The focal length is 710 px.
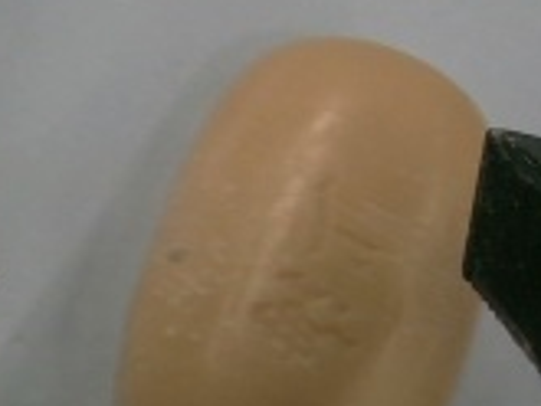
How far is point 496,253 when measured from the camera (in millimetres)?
104

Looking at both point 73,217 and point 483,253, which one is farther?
point 73,217

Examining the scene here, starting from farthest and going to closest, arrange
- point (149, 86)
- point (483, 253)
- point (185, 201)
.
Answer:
point (149, 86) > point (185, 201) > point (483, 253)

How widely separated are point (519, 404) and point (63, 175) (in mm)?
102

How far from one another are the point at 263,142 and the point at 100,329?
0.164 ft

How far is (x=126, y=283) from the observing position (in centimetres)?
14.2

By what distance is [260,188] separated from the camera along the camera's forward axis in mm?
125

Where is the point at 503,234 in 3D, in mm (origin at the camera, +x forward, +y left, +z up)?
(102, -31, -4)

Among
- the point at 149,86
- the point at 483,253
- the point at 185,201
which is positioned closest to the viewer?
the point at 483,253

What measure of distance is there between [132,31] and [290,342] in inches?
3.01

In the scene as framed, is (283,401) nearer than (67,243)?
Yes

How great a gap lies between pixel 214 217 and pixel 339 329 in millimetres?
28

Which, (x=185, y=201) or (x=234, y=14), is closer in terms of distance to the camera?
(x=185, y=201)

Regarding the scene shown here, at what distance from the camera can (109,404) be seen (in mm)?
137

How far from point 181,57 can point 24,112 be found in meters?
0.036

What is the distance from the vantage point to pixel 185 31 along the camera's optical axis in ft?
0.504

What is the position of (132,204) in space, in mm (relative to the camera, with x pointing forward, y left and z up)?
(145, 29, 0)

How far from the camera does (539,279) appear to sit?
3.73 inches

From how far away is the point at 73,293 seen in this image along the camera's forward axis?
0.140m

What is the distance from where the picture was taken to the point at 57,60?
0.488ft

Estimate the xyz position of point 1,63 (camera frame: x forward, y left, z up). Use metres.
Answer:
(0.147, 0.058, 0.030)

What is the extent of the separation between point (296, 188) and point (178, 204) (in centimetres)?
2.2

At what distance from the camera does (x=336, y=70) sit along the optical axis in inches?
5.25
